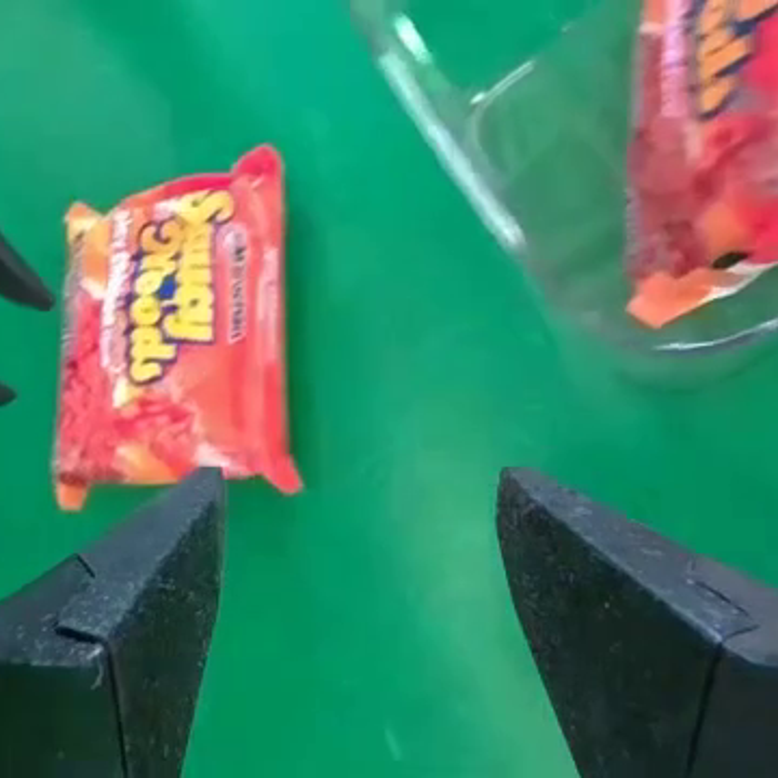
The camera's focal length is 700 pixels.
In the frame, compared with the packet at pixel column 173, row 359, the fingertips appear lower.
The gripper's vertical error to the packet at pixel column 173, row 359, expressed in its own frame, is 3.7 cm down.
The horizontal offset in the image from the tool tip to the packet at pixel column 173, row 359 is 6.9 cm left.
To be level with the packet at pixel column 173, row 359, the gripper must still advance 18.6 cm.
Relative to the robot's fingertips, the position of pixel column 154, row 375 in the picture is higher.
